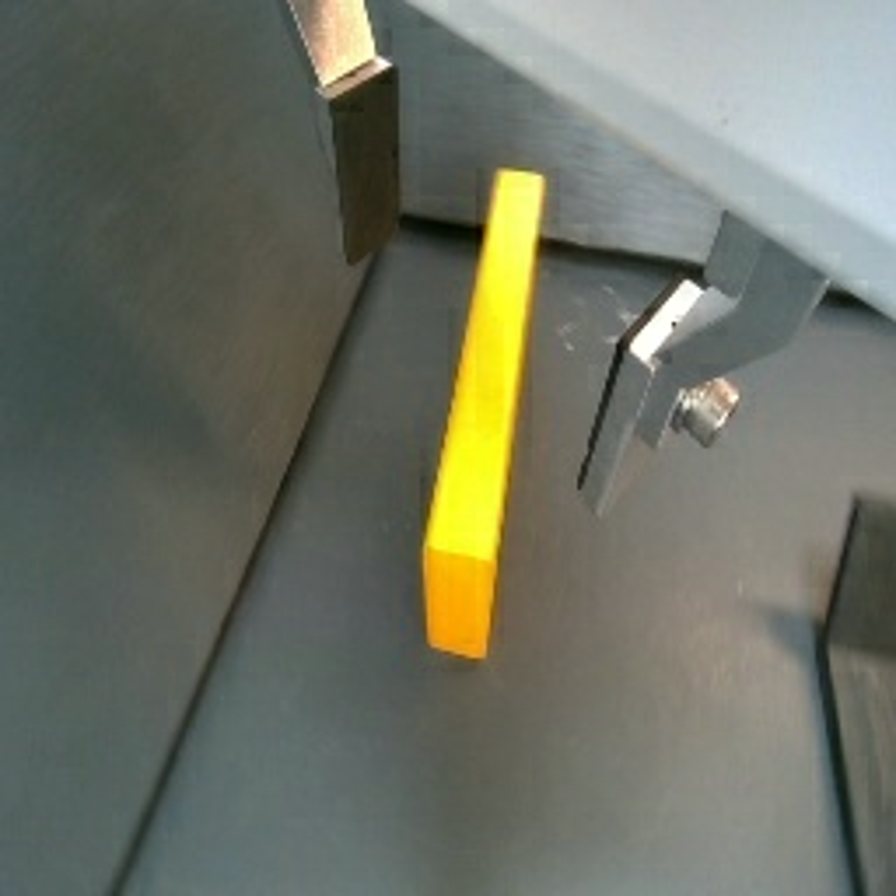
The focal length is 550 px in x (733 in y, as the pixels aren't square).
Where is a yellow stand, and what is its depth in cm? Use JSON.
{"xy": [463, 547], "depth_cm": 15.4}
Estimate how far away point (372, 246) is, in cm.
17.4
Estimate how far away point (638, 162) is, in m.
0.280
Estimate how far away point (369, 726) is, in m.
0.184
